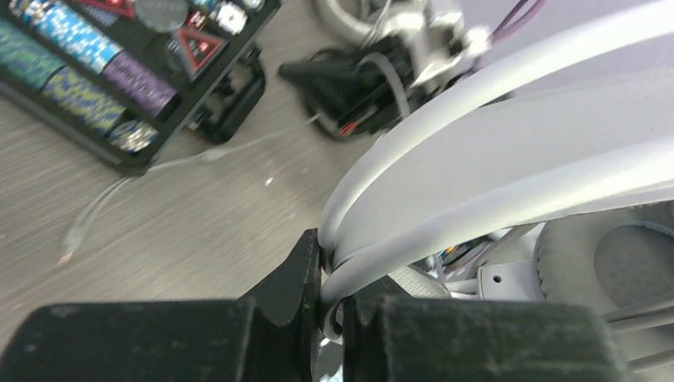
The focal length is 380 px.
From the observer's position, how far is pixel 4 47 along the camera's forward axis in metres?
0.352

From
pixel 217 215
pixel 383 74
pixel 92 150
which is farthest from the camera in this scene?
pixel 217 215

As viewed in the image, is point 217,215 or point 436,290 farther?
point 217,215

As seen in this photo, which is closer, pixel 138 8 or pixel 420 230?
pixel 420 230

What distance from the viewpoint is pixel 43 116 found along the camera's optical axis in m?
0.386

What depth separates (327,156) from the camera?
623mm

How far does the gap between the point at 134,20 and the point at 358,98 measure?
278 millimetres

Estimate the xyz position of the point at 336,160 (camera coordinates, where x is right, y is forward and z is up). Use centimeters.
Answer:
(-0.1, 63.3, 5.0)

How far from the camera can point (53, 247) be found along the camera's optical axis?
0.407 meters

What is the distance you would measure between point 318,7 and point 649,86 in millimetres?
630

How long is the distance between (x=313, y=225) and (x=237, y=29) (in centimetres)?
30.2

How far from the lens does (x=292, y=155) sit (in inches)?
23.11

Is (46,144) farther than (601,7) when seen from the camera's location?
No

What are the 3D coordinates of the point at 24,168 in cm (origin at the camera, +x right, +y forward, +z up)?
(-33.5, 40.1, 2.4)

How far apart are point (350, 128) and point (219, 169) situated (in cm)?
21.3

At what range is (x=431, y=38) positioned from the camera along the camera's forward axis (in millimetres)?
340

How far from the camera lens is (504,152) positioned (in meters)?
0.087

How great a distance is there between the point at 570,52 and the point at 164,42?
1.600ft

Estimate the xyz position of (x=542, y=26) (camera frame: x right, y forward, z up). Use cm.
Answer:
(38.2, 69.5, 30.5)

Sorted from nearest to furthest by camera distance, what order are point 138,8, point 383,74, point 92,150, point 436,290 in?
1. point 436,290
2. point 383,74
3. point 92,150
4. point 138,8

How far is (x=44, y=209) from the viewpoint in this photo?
406mm

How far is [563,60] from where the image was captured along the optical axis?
73 mm

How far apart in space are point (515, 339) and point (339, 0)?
73.4 cm
